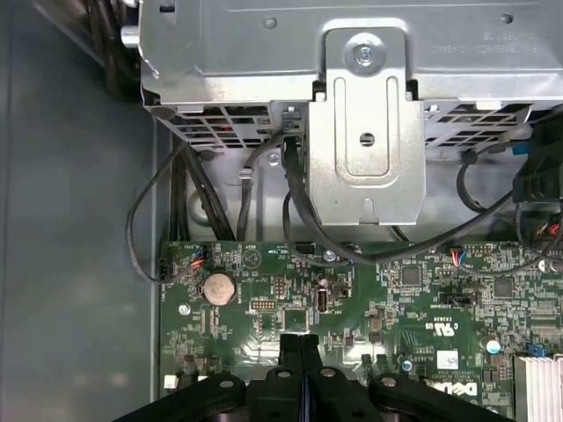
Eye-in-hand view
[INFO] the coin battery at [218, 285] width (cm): 2.1
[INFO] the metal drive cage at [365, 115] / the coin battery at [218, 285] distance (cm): 13.6
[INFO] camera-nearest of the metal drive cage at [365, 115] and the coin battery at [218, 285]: metal drive cage
